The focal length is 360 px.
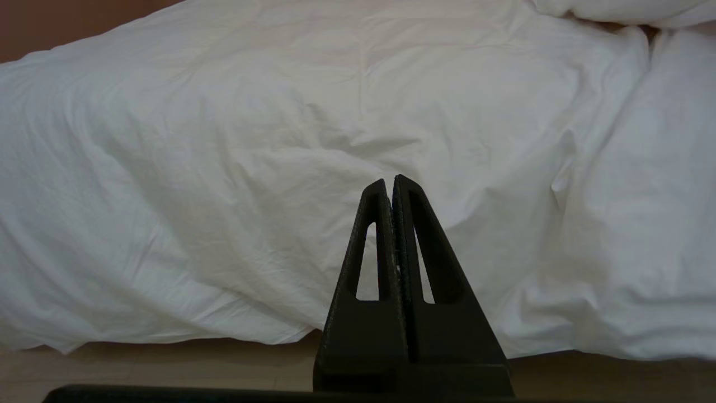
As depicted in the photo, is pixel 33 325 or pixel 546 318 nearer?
pixel 546 318

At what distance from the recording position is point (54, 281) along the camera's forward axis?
1.904ft

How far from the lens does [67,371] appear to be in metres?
0.794

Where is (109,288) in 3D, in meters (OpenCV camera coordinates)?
(-0.393, 0.128, 0.569)

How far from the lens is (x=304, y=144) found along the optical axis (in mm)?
512

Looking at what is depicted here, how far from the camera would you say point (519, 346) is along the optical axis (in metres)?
0.497

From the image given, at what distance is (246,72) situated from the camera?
0.556 m

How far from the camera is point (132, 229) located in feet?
1.793

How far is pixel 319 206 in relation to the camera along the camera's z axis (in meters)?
0.518

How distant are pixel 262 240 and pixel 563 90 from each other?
47.3 centimetres

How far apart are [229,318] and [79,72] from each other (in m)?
0.463

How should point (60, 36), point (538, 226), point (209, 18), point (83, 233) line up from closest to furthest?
point (538, 226), point (83, 233), point (209, 18), point (60, 36)

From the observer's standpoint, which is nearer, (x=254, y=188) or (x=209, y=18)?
(x=254, y=188)

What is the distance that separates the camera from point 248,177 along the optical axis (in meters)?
0.510

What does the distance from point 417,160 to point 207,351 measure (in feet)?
2.105

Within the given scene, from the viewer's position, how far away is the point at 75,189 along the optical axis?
1.769ft

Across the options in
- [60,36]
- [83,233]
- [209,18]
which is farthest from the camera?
[60,36]

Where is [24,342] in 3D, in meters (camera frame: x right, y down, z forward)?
(-0.626, 0.254, 0.677)

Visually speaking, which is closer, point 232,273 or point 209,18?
point 232,273

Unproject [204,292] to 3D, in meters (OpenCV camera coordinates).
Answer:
(-0.246, 0.136, 0.579)

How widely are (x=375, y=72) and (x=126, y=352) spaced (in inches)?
31.75

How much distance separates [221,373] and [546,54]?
862mm

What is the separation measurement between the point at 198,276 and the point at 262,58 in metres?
0.365
